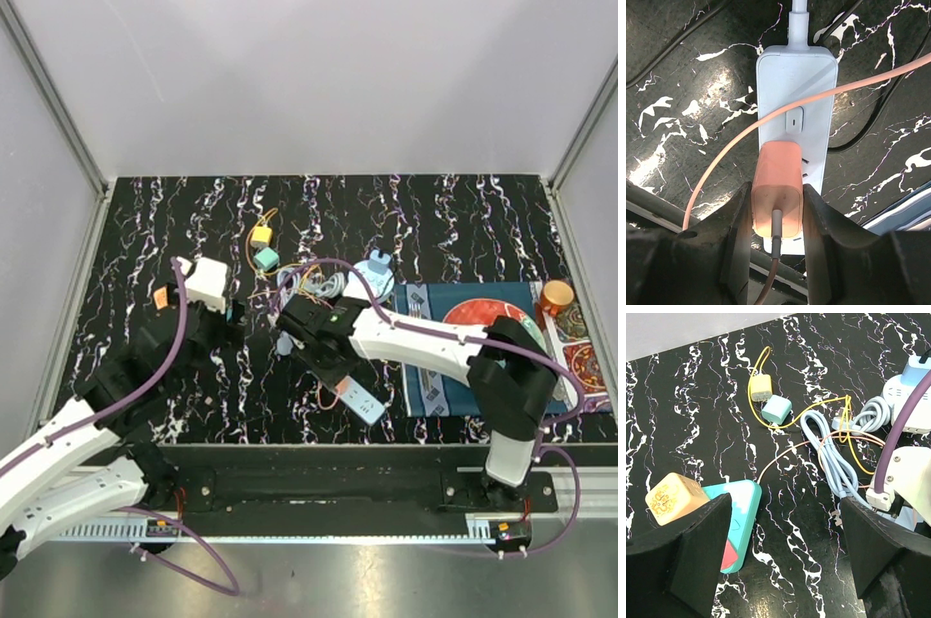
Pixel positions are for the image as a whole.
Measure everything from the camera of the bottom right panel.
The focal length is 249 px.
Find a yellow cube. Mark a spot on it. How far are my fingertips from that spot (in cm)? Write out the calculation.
Where the fingertips would meet: at (787, 499), depth ~ 14.9 cm
Yellow cube: at (676, 498), depth ~ 32.3 cm
Ahead = object depth - fingertip depth = 32.3 - 14.9 = 17.4 cm
Right of the fingertips ~ -14.8 cm
Down from the fingertips ~ 2.1 cm
Total distance = sqrt(ahead**2 + right**2 + down**2) = sqrt(17.4**2 + (-14.8)**2 + 2.1**2) = 22.9 cm
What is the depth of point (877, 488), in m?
0.195
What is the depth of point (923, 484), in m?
0.200
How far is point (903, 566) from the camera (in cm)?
7.3
